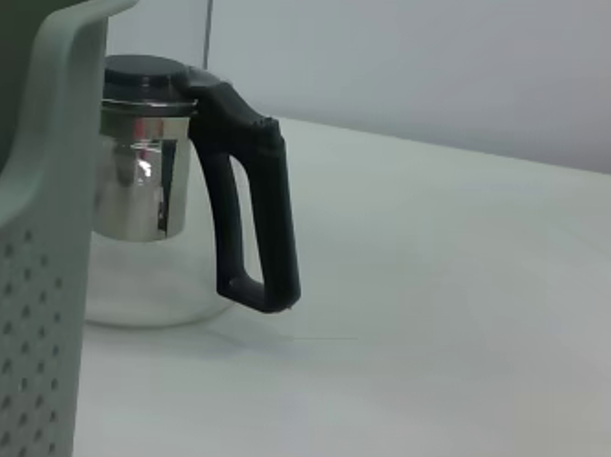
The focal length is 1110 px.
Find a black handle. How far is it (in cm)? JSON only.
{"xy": [228, 131], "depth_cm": 51.2}
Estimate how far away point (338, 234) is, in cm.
69.9
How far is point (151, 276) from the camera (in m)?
0.561
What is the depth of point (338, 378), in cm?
51.9
